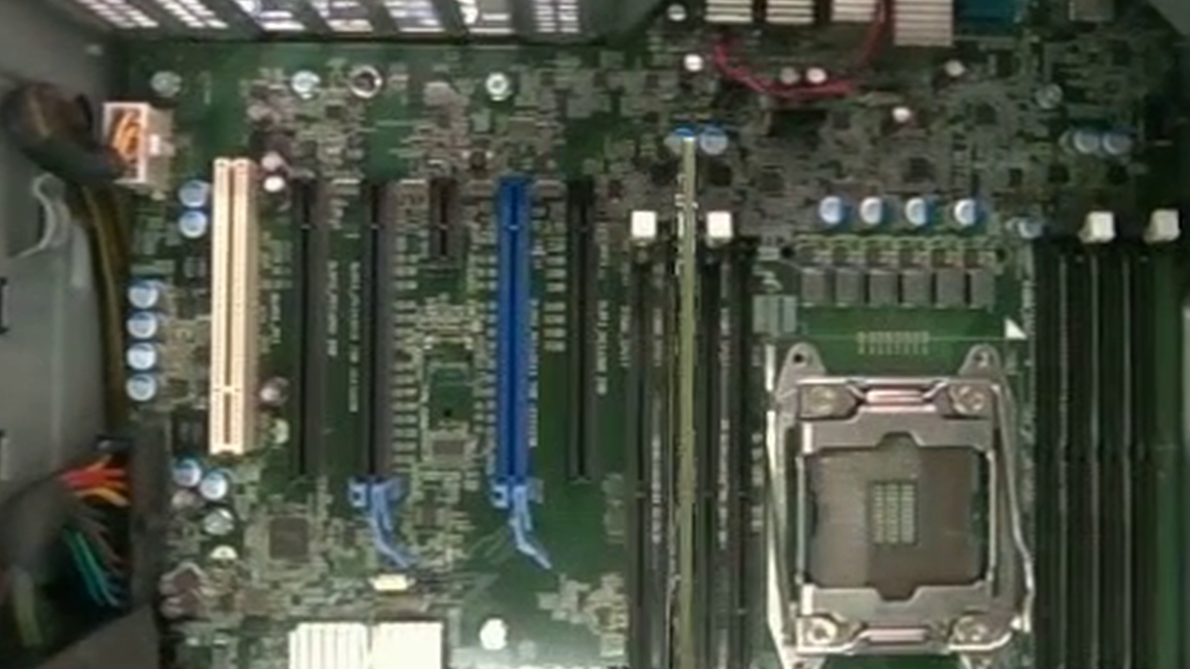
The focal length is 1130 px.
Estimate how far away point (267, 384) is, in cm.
33.0
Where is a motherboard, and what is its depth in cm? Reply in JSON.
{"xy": [562, 367], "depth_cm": 34.1}
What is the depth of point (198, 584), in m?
0.33
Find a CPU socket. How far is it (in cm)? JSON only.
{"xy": [899, 558], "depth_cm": 34.0}
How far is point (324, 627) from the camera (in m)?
0.33
